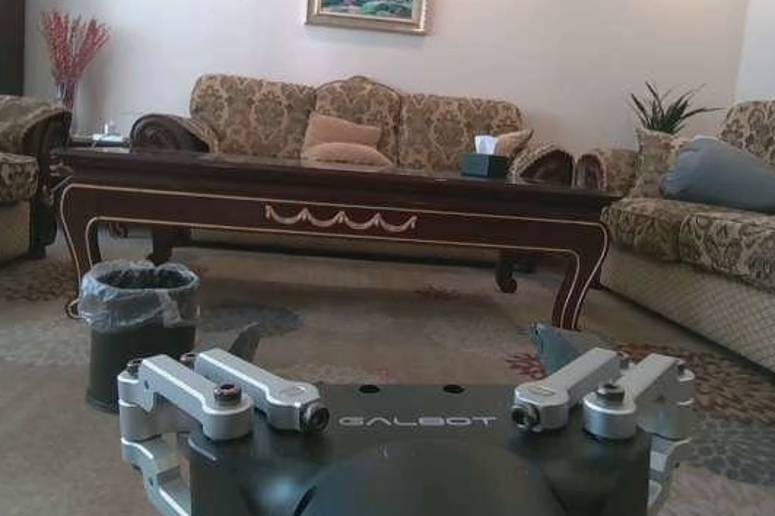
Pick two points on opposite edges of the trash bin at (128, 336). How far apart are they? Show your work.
Physical size ≈ 20.8 cm
Opposite edges: (91, 336), (194, 336)
Size in pixels = 194 - 91 = 103 px
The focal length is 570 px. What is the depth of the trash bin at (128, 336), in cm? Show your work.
Depth = focal length * physical size / size in pixels = 570 * 20.8 / 103 = 115.1 cm
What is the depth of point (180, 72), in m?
3.78
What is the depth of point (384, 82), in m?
3.85
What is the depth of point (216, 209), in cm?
172.6
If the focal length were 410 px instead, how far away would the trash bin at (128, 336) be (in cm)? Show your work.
Depth = focal length * physical size / size in pixels = 410 * 20.8 / 103 = 82.8 cm
